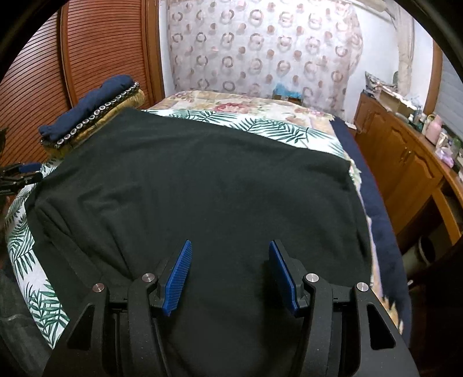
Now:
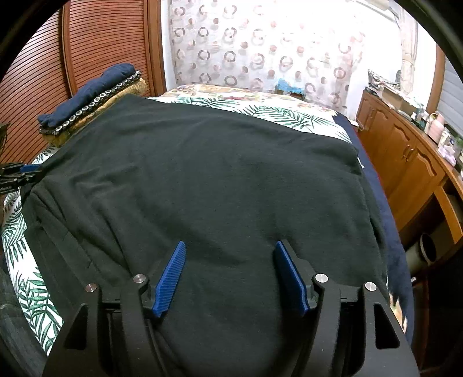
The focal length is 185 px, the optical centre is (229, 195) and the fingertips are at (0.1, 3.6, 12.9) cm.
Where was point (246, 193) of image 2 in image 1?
[242, 211]
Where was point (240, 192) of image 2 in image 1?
[235, 210]
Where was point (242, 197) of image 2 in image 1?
[238, 215]
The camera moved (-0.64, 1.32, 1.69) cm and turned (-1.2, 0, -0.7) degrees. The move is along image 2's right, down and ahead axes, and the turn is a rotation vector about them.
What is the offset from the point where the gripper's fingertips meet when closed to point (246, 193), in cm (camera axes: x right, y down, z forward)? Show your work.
Match in image 1: (242, 211)
Lens distortion: small
With the camera's turn undone = (242, 211) rotated by (1.2, 0, 0.7) degrees = (242, 207)
Disparity in y = 207 - 193 = 14 px
Pixels from centre = 207 - 195 = 12 px
Depth = (focal length * move down - pixels from centre * move ahead) / disparity = (185 * 1.32 - 12 * 1.69) / 14 = (244.2 - 20.28) / 14 = 223.92 / 14 = 16.0 cm
Right of the camera = (x - centre x) * depth / focal length = (246 - 229) * 16.0 / 185 = 1.5 cm
Down from the camera = (y - centre y) * depth / focal length = (193 - 195) * 16.0 / 185 = -0.2 cm
Offset = (right, down, depth) - fingertips = (1.5, -0.2, 16.0) - (0.1, 3.6, 12.9) = (1.4, -3.8, 3.1) cm
Between the fingers? no
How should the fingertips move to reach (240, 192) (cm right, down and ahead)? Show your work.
Match in image 1: (235, 210)
Lens distortion: small
With the camera's turn undone = (235, 210) rotated by (1.2, 0, 0.7) degrees = (235, 206)
Disparity in y = 206 - 192 = 14 px
Pixels from centre = 206 - 195 = 11 px
Depth = (focal length * move down - pixels from centre * move ahead) / disparity = (185 * 1.32 - 11 * 1.69) / 14 = (244.2 - 18.59) / 14 = 225.61 / 14 = 16.1 cm
Right of the camera = (x - centre x) * depth / focal length = (240 - 229) * 16.1 / 185 = 1.0 cm
Down from the camera = (y - centre y) * depth / focal length = (192 - 195) * 16.1 / 185 = -0.3 cm
Offset = (right, down, depth) - fingertips = (1.0, -0.3, 16.1) - (0.1, 3.6, 12.9) = (0.9, -3.9, 3.2) cm
Between the fingers? no
